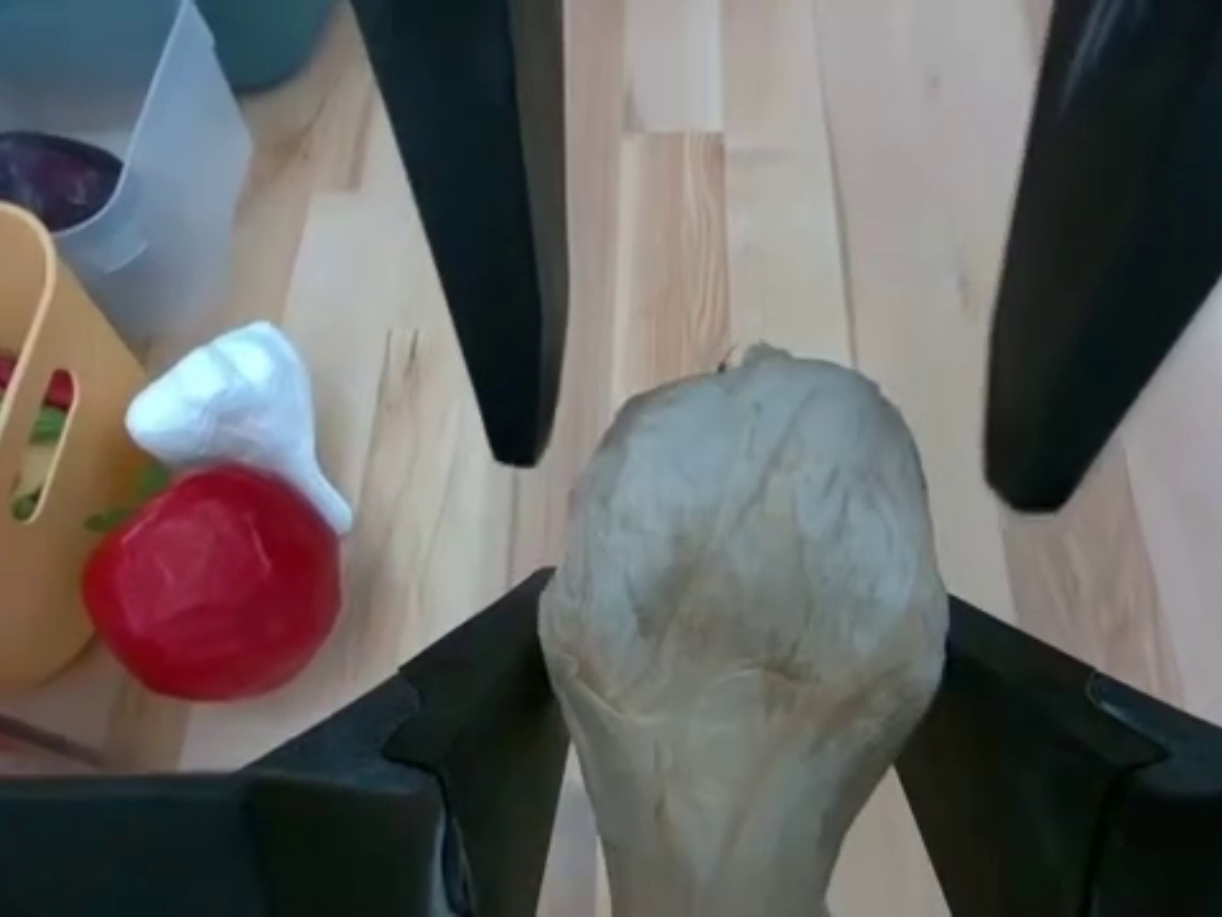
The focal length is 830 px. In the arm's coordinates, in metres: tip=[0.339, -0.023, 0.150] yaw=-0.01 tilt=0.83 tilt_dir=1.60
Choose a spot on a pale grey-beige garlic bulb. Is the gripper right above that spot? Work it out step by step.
Pale grey-beige garlic bulb: pixel (742, 599)
Where the gripper would land: (720, 610)
Error right in the image ≈ 0.000 m
Error up in the image ≈ -0.012 m
Image right, in the arm's axes = (cos(yaw), sin(yaw)) = (cos(-0.01), sin(-0.01)) = (1.000, -0.010)
Image up, in the arm's axes = (-sin(yaw), cos(yaw)) = (0.010, 1.000)
Move = error right · image right + error up · image up = 0.000 · (1.000, -0.010) + (-0.012) · (0.010, 1.000) = (0.000, -0.012) m
Target = tip + move = (0.339, -0.023) + (0.000, -0.012) = (0.339, -0.035) m
Length of the move = √(0.000² + (-0.012)²) = 0.012 m
Lined up (within 0.02 m)? 0.012 < 0.02, so yes
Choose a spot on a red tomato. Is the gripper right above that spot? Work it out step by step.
Red tomato: pixel (207, 584)
Where the gripper would land: (720, 610)
Error right in the image ≈ -0.129 m
Error up in the image ≈ 0.039 m
Image right, in the arm's axes = (cos(yaw), sin(yaw)) = (cos(-0.01), sin(-0.01)) = (1.000, -0.010)
Image up, in the arm's axes = (-sin(yaw), cos(yaw)) = (0.010, 1.000)
Move = error right · image right + error up · image up = -0.129 · (1.000, -0.010) + 0.039 · (0.010, 1.000) = (-0.129, 0.040) m
Target = tip + move = (0.339, -0.023) + (-0.129, 0.040) = (0.210, 0.017) m
Length of the move = √((-0.129)² + 0.040²) = 0.135 m
Lined up (within 0.02 m)? 0.135 ≥ 0.02, so no
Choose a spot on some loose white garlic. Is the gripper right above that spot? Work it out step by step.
Loose white garlic: pixel (230, 406)
Where the gripper would land: (720, 610)
Error right in the image ≈ -0.142 m
Error up in the image ≈ 0.100 m
Image right, in the arm's axes = (cos(yaw), sin(yaw)) = (cos(-0.01), sin(-0.01)) = (1.000, -0.010)
Image up, in the arm's axes = (-sin(yaw), cos(yaw)) = (0.010, 1.000)
Move = error right · image right + error up · image up = -0.142 · (1.000, -0.010) + 0.100 · (0.010, 1.000) = (-0.141, 0.101) m
Target = tip + move = (0.339, -0.023) + (-0.141, 0.101) = (0.198, 0.078) m
Length of the move = √((-0.141)² + 0.101²) = 0.173 m
Lined up (within 0.02 m)? 0.173 ≥ 0.02, so no
